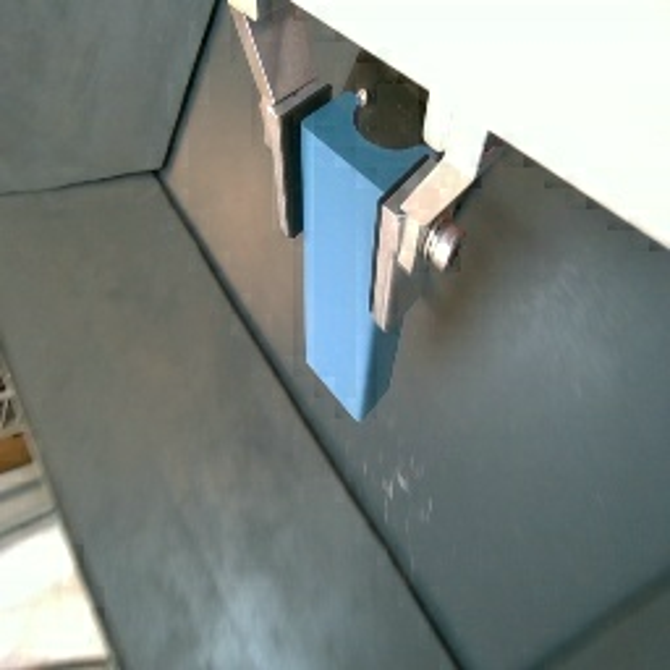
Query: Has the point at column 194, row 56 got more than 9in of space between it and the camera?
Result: Yes.
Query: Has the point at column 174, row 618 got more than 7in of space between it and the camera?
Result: Yes.
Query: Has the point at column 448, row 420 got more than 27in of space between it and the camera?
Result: No.
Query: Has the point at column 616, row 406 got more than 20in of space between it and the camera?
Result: No.
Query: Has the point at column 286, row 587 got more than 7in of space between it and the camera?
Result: Yes.
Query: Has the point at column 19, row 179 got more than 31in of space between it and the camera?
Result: No.
